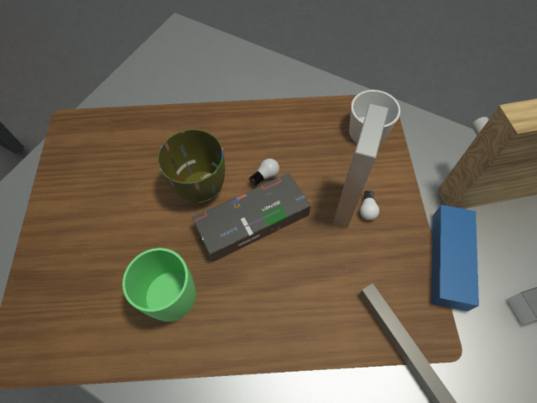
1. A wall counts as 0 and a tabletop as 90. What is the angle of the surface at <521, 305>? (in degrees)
0
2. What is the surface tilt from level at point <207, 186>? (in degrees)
87
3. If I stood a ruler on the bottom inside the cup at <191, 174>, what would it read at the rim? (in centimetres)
7
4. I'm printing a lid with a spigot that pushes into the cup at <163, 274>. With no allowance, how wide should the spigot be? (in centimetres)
6
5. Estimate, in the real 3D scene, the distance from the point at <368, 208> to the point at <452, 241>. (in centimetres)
10
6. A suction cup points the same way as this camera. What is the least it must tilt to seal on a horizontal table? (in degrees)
28
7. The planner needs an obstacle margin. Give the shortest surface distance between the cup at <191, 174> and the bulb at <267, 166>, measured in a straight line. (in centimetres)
3
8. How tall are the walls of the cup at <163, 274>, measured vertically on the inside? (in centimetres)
6
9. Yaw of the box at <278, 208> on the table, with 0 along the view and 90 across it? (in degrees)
64
